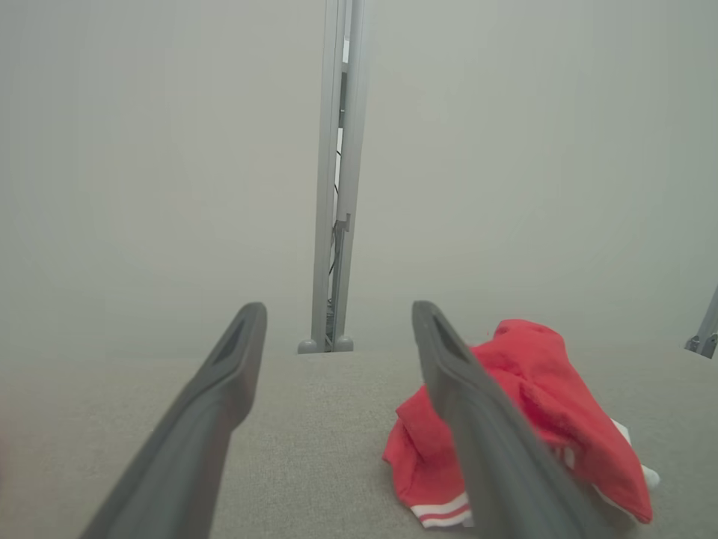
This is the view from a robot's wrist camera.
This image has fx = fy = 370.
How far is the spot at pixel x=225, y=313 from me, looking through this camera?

about 680 millimeters

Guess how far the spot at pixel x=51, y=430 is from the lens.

about 292 millimeters

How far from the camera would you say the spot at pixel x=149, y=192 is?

about 582 millimeters

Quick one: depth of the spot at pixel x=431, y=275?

about 768 millimeters

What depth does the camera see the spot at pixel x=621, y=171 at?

about 776 millimeters

